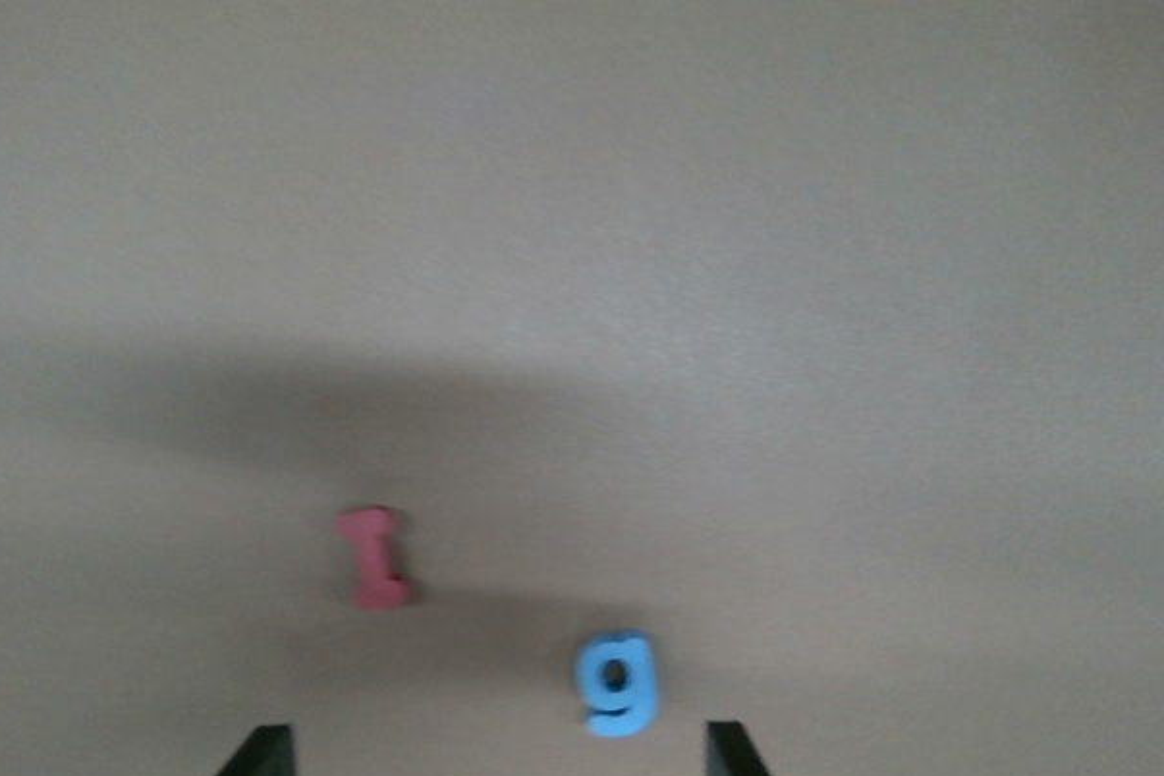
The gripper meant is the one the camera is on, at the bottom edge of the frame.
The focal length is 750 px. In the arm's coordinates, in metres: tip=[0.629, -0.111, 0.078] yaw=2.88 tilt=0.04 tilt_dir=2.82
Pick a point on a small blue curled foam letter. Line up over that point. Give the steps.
Small blue curled foam letter: pixel (616, 684)
Going straight down, the gripper lands at: (506, 618)
Error right in the picture ≈ 0.036 m
Error up in the picture ≈ -0.023 m
Picture right, in the arm's axes = (cos(yaw), sin(yaw)) = (cos(2.88), sin(2.88)) = (-0.966, 0.259)
Picture up, in the arm's axes = (-sin(yaw), cos(yaw)) = (-0.259, -0.966)
Move = error right × picture right + error up × picture up = 0.036 × (-0.966, 0.259) + (-0.023) × (-0.259, -0.966) = (-0.029, 0.032) m
Target = tip + move = (0.629, -0.111) + (-0.029, 0.032) = (0.600, -0.079) m
Length of the move = √((-0.029)² + 0.032²) = 0.043 m
Lined up before moving (within 0.02 m)? 0.043 ≥ 0.02, so no
